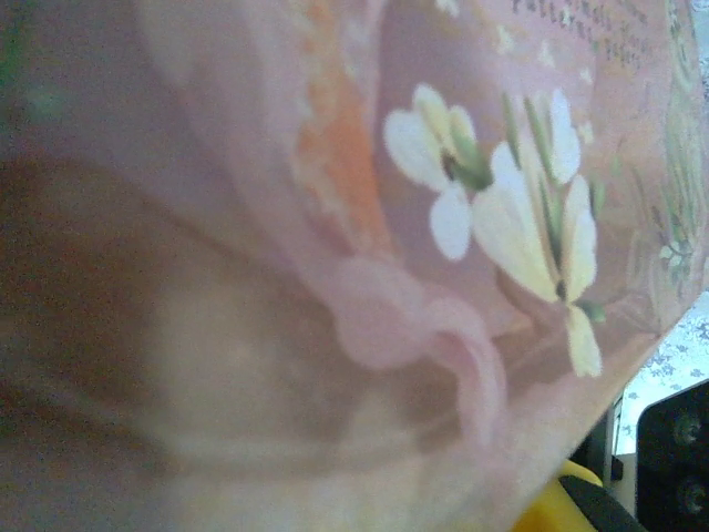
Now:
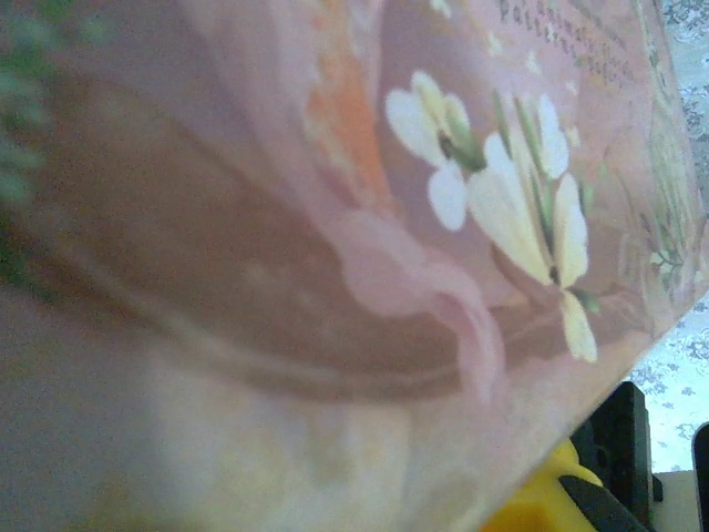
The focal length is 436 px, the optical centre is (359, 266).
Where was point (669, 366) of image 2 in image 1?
[678, 347]
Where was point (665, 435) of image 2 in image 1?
hidden
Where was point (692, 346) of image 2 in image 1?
[702, 327]
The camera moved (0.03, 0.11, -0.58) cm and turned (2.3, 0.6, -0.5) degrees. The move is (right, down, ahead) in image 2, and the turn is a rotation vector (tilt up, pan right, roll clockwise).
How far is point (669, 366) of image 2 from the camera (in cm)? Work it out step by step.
Same point in image 1: (678, 347)
Lens distortion: small
With the camera's turn undone = (678, 347) rotated by (-2.3, -0.6, 0.5) degrees = (673, 367)
Shift in x = 673 - 669 = 4 px, too small to triangulate
Depth by eye ≈ 57.2 cm
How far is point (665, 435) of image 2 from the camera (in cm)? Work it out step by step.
Same point in image 1: hidden, so can't triangulate
Depth by eye ≈ 59.0 cm
